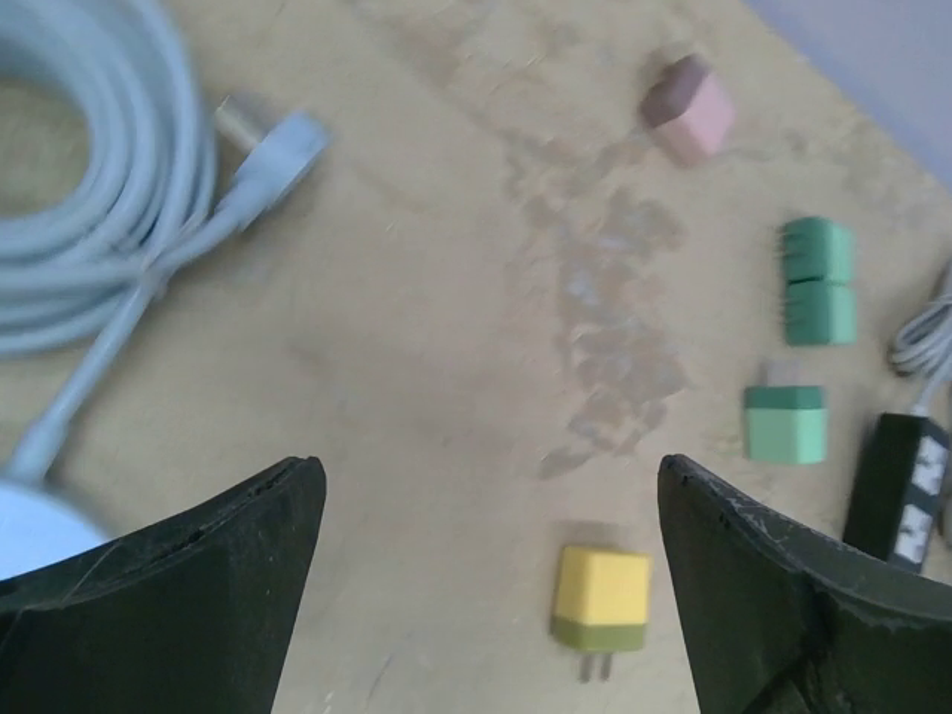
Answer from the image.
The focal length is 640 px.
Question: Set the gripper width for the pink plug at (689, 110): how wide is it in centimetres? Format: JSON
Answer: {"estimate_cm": 4.6}

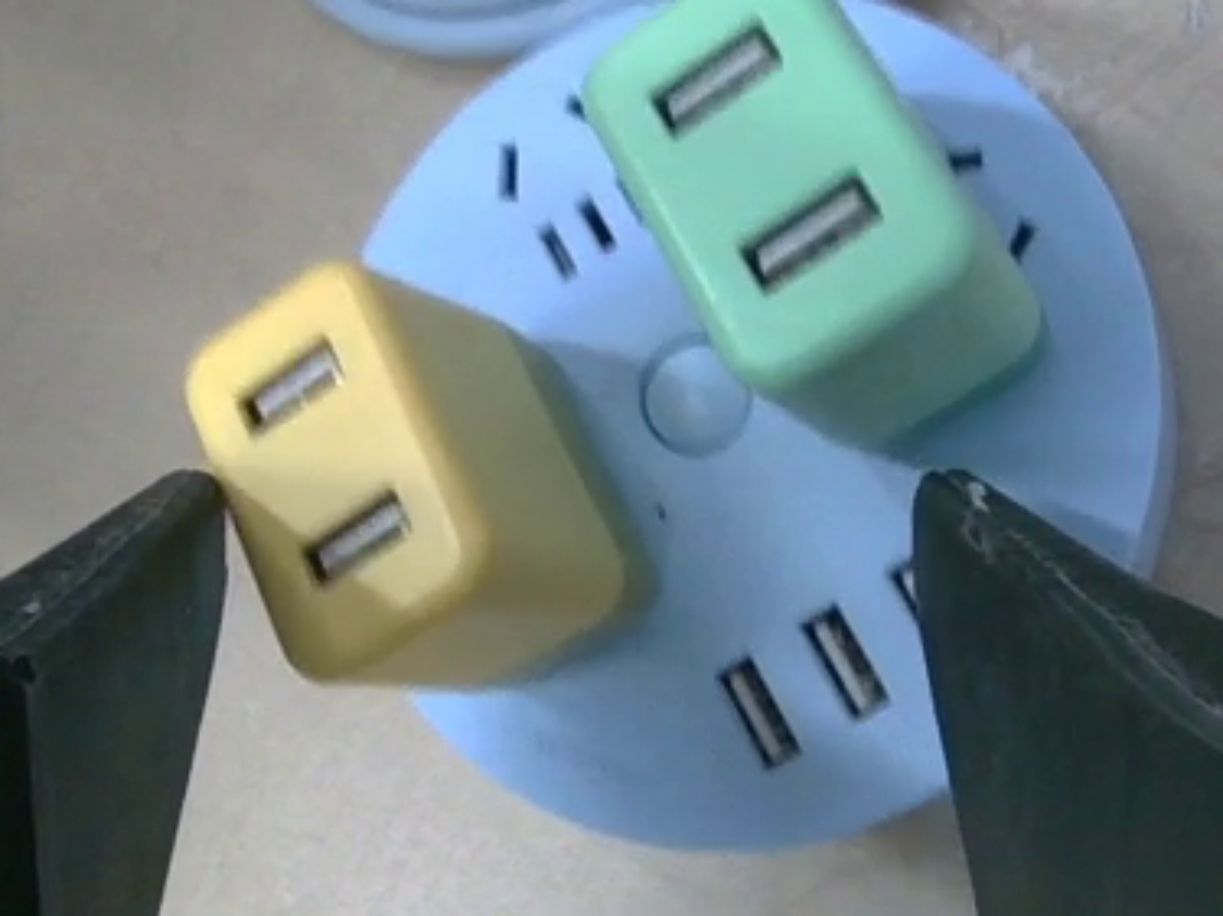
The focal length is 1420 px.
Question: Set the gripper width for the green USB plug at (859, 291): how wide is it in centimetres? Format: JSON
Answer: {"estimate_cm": 2.5}

